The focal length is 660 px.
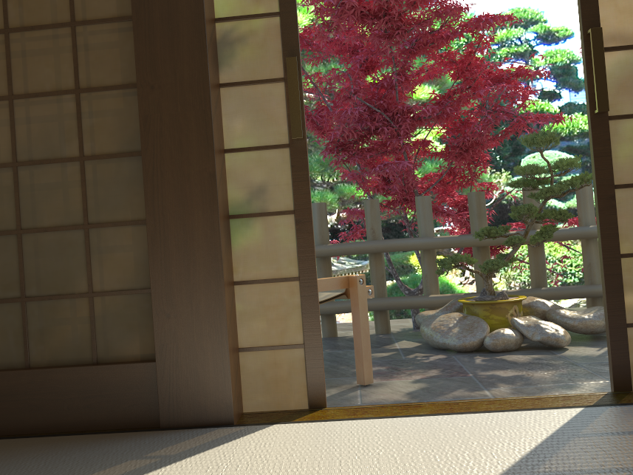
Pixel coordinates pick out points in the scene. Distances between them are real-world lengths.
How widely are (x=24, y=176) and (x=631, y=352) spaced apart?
230cm

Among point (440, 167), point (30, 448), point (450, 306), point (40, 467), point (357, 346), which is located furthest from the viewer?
point (440, 167)

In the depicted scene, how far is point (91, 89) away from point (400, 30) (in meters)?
3.15

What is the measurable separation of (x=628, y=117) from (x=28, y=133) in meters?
2.19

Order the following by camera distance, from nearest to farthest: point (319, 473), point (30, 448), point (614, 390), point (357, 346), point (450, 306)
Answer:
point (319, 473)
point (30, 448)
point (614, 390)
point (357, 346)
point (450, 306)

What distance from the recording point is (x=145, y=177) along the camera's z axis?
227 cm

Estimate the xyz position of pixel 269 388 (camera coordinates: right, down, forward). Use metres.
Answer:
(-0.18, 0.57, 2.45)

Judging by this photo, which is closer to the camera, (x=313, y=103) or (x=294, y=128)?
(x=294, y=128)

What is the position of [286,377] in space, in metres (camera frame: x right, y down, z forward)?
(-0.11, 0.52, 2.45)

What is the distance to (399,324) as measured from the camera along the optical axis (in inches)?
245

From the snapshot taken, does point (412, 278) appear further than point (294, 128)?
Yes

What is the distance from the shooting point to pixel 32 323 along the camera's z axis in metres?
2.38

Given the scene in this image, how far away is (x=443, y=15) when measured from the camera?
4913mm

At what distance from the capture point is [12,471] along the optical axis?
6.17ft

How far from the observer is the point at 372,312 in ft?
28.2

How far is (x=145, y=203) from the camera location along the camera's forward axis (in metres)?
2.27

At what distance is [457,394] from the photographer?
2.92 m

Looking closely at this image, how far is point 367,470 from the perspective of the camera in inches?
67.1

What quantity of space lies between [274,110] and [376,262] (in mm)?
2692

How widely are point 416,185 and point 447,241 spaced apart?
2.57ft

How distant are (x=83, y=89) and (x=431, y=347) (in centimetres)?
272

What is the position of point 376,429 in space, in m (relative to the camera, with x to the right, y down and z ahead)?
(0.19, 0.60, 2.06)

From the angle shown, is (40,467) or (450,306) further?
(450,306)
